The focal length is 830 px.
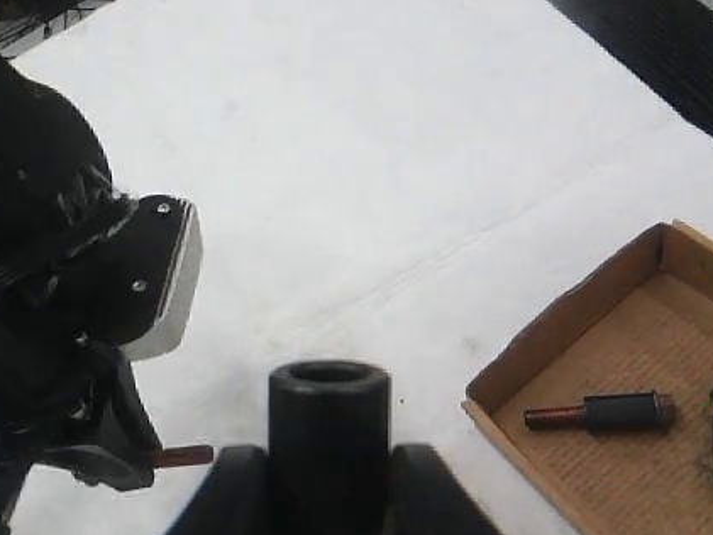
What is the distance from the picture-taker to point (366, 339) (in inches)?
20.01

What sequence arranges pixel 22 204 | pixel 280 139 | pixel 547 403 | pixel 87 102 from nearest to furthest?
pixel 22 204, pixel 547 403, pixel 280 139, pixel 87 102

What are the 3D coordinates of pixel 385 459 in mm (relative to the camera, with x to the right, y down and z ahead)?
(4, 27, 115)

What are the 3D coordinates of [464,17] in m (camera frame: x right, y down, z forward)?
(0.081, -0.187, 0.629)

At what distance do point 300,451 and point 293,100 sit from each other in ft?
1.771

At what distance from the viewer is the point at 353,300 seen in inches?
20.66

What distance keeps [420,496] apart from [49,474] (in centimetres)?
47.1

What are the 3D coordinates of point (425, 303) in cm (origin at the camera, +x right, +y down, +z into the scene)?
(4.3, 2.2, 51.1)

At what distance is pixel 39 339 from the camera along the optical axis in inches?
12.13

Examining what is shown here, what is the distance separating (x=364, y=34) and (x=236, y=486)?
58.3 centimetres

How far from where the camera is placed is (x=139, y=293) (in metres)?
0.303

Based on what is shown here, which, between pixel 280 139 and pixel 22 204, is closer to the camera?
pixel 22 204

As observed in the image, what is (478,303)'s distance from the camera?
50.2 centimetres

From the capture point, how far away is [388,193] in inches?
22.10

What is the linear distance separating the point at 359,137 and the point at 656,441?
0.285m

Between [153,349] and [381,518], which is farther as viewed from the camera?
[153,349]

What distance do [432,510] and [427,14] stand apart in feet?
1.932

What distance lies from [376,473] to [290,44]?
58.6 centimetres

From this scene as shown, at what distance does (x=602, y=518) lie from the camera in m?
0.421

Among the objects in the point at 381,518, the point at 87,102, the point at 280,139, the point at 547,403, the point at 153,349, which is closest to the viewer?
the point at 381,518

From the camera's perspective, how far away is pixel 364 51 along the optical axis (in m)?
0.635

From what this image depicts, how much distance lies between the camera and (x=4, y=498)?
0.318 metres

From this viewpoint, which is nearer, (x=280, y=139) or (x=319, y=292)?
(x=319, y=292)
